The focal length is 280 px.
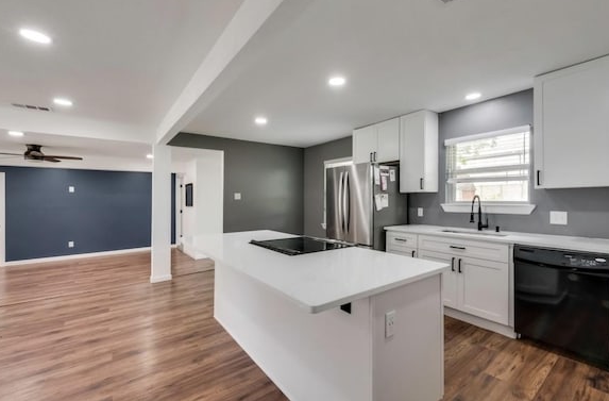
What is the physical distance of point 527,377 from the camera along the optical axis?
191cm

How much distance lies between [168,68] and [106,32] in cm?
54

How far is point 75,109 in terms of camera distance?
3.57m

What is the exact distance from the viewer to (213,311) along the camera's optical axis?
10.6ft

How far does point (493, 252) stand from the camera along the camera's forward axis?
99.4 inches

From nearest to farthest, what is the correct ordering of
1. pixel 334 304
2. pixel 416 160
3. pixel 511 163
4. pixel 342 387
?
pixel 334 304, pixel 342 387, pixel 511 163, pixel 416 160

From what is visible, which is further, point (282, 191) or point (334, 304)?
point (282, 191)

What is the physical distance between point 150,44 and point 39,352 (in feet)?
8.90

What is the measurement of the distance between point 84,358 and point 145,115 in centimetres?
287

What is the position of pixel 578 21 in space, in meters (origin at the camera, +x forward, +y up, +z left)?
(1.70, 1.14, -1.76)

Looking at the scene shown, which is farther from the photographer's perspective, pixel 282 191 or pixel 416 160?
pixel 282 191

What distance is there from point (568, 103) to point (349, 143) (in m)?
3.08

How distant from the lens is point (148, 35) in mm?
1978

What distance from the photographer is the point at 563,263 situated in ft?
6.85

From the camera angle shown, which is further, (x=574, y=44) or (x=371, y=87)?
(x=371, y=87)

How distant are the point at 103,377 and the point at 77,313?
166 centimetres

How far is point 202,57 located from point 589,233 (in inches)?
144

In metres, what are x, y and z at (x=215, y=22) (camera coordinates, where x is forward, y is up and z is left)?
(1.79, 1.13, 0.56)

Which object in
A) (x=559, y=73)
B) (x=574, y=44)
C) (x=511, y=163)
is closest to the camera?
(x=574, y=44)

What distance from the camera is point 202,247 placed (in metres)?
2.19

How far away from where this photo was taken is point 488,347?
2.33 meters

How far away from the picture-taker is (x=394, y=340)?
4.32ft

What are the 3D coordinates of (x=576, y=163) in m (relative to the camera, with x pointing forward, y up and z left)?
(2.26, 0.32, -2.32)
